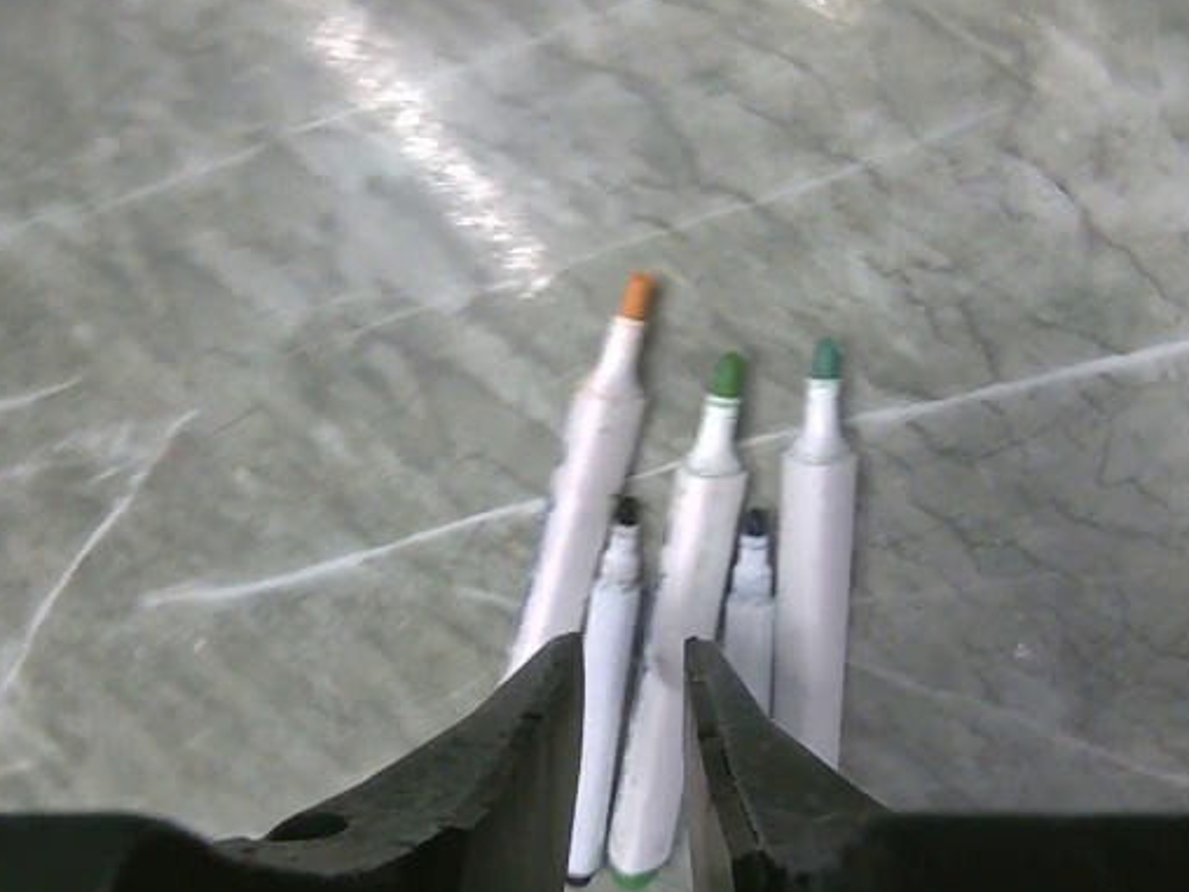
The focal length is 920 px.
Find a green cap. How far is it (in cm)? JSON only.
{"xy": [827, 357], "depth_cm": 15.2}
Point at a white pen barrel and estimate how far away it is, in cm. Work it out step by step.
Pixel: (818, 492)
Edge pixels: (778, 606), (849, 610)
Apparent size = √((849 − 778)² + (610 − 606)²) = 71 px
Real size ≈ 1.3 cm
Distance from the camera = focal length × real size ÷ apparent size = 920 × 1.3 ÷ 71 = 16.8 cm
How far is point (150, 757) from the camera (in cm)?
22.0
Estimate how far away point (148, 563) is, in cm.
20.0
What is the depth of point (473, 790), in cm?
8.6
